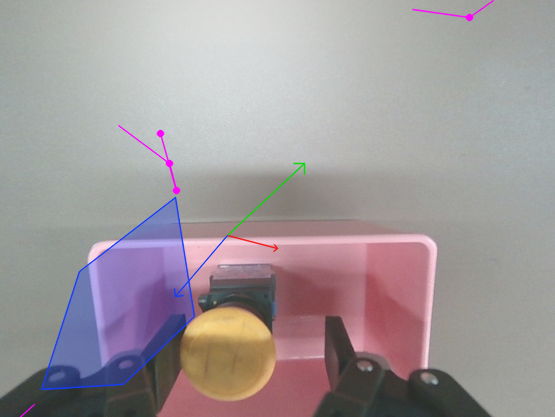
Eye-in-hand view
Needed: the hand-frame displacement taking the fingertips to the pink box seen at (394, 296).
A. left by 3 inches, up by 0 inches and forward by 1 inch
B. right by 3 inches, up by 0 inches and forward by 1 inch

B

